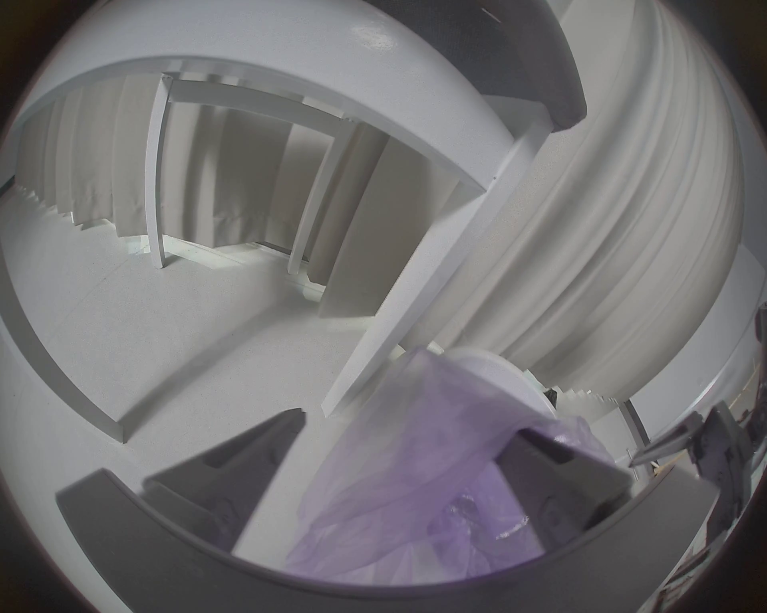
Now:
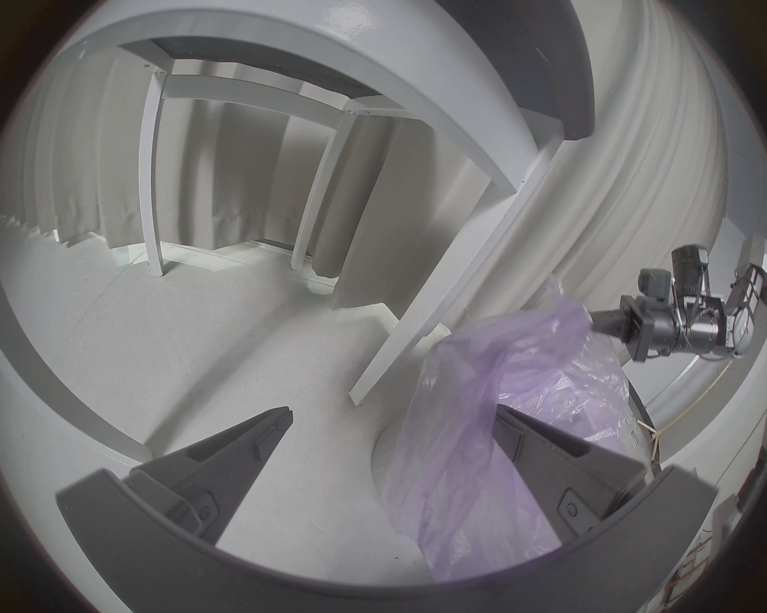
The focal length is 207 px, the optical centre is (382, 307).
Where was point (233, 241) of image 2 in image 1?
[233, 241]
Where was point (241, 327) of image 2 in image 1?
[226, 325]
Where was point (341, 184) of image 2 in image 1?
[337, 192]
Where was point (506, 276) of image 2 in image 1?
[505, 297]
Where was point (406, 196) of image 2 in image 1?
[397, 205]
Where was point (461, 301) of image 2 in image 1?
[458, 320]
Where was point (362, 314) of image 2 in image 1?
[351, 326]
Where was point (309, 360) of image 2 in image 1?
[287, 365]
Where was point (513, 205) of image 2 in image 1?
[484, 204]
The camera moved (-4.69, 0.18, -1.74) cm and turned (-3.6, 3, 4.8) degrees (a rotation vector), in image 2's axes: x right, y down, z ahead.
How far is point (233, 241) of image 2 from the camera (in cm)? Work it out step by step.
In image 1: (233, 241)
Lens distortion: too large to triangulate
Depth ≈ 42.0 cm
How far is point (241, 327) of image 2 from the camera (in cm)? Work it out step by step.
In image 1: (226, 325)
Lens distortion: too large to triangulate
Depth ≈ 33.7 cm
